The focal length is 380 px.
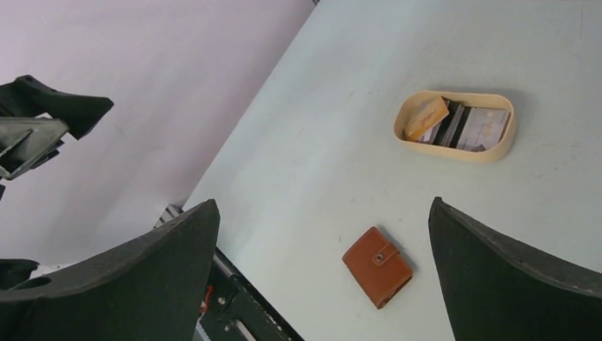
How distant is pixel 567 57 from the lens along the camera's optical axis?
0.538m

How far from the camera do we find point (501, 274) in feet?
0.278

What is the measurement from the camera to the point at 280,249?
2.408ft

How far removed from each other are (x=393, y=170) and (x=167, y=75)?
0.613 m

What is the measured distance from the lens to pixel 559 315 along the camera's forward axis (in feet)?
0.210

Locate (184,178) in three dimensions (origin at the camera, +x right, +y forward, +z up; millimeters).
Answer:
(-319, 1059, -23)

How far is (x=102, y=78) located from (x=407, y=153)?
0.694m

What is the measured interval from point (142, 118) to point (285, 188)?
41.3 centimetres

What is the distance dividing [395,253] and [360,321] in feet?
0.385

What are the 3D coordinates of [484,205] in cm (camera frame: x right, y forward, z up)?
(26.6, 52.5, -5.1)

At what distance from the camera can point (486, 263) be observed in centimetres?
9.3

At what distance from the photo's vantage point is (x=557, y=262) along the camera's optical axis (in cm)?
8.3

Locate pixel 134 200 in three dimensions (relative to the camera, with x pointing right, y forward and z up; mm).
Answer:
(-429, 999, -77)

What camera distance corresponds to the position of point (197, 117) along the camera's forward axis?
1022mm

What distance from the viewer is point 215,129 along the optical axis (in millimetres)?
1061

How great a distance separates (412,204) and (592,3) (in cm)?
42.6

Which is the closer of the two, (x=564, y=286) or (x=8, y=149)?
(x=564, y=286)

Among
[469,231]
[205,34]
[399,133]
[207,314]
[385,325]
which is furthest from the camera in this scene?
[205,34]

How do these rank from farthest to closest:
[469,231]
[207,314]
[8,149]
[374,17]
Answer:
1. [374,17]
2. [207,314]
3. [8,149]
4. [469,231]

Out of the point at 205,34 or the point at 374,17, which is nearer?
the point at 374,17

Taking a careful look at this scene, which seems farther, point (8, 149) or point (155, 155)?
point (155, 155)

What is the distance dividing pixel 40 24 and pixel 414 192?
0.785m

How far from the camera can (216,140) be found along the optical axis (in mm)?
1076
